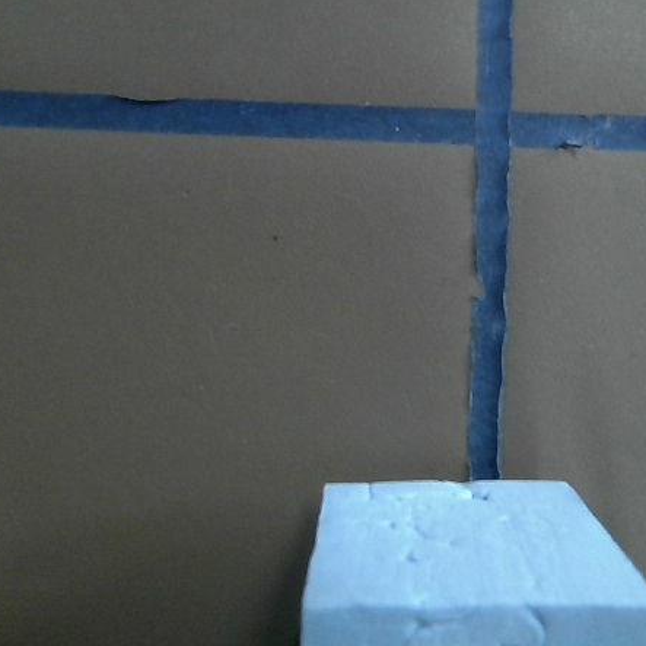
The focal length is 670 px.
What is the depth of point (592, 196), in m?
0.19
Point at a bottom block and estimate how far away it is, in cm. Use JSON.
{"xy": [419, 562], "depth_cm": 12.6}
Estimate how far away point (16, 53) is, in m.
0.18
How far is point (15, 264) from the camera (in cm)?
17.9
